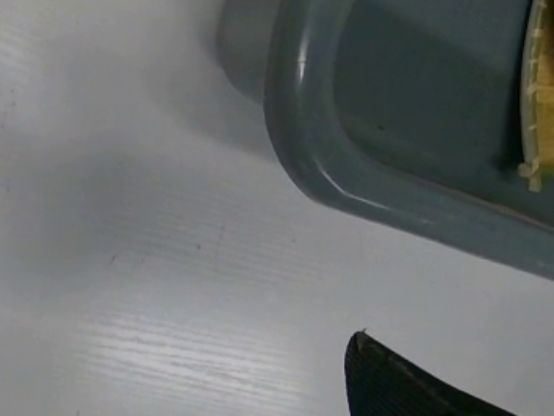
[request] Which is further off, pixel (x=14, y=383) or pixel (x=277, y=63)?
a) pixel (x=14, y=383)
b) pixel (x=277, y=63)
[reply] a) pixel (x=14, y=383)
[request] How far from the camera would you say pixel (x=151, y=363) is?
a) 14.2 inches
b) 9.2 inches
[reply] a) 14.2 inches
[request] Given pixel (x=536, y=179) and pixel (x=2, y=193), return the one farther from the camera.
a) pixel (x=536, y=179)
b) pixel (x=2, y=193)
[reply] a) pixel (x=536, y=179)
[request] In this picture, how far from the camera is pixel (x=546, y=362)?
a) 41.0 inches
b) 21.0 inches
[reply] b) 21.0 inches
[request] What's the depth of pixel (x=251, y=372) in this frame?
a) 32.8 inches
b) 15.6 inches
c) 22.6 inches
d) 47.4 inches
[reply] b) 15.6 inches
[request] From pixel (x=277, y=63), how far is pixel (x=251, y=372)?
a) 10.0 inches
b) 2.8 inches
c) 19.1 inches
d) 5.3 inches
[reply] a) 10.0 inches
[request] How far is pixel (x=151, y=363) located from pixel (x=2, y=193)?
a) 5.4 inches
b) 9.5 inches
c) 3.0 inches
[reply] a) 5.4 inches
